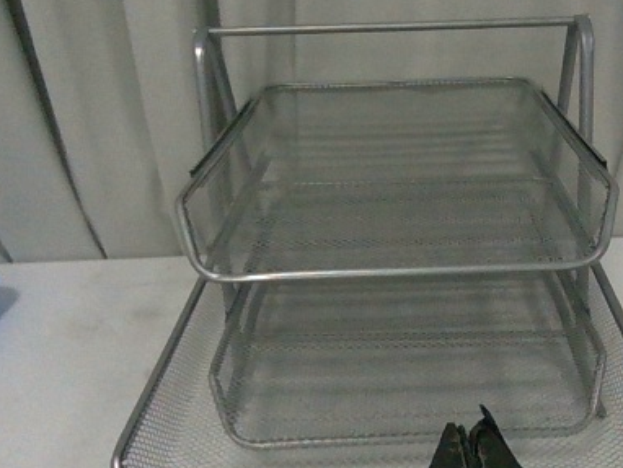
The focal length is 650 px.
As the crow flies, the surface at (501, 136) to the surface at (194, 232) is 39.4 cm.
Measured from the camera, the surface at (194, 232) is 39.6 cm away.
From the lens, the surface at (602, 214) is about 36.8 cm away.
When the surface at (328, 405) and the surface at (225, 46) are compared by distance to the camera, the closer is the surface at (328, 405).
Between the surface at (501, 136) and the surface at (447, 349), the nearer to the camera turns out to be the surface at (447, 349).
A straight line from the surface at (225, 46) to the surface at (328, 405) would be 33.8 cm long.
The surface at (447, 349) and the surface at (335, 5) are 33.2 cm apart.
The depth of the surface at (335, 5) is 61.9 cm.
